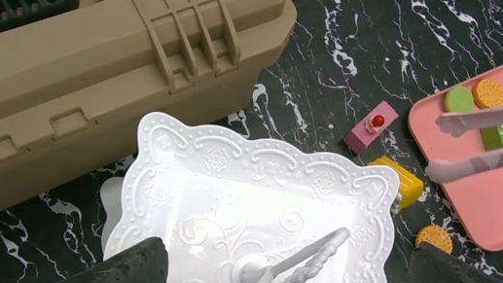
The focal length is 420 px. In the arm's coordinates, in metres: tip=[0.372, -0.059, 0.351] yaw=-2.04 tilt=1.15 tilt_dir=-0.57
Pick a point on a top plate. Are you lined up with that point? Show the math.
Top plate: pixel (239, 198)
Going straight down, the gripper lands at: (258, 266)
Gap right in the image ~ -0.011 m
Gap up in the image ~ 0.035 m
Image right, in the arm's axes = (cos(yaw), sin(yaw)) = (cos(-2.04), sin(-2.04)) = (-0.452, -0.892)
Image up, in the arm's axes = (-sin(yaw), cos(yaw)) = (0.892, -0.452)
Move = gap right * image right + gap up * image up = -0.011 * (-0.452, -0.892) + 0.035 * (0.892, -0.452) = (0.036, -0.006) m
New position = tip + move = (0.372, -0.059) + (0.036, -0.006) = (0.408, -0.065) m
Distance to move = sqrt(0.036**2 + (-0.006)**2) = 0.036 m
Lined up (within 0.02 m)? 0.036 >= 0.02, so no
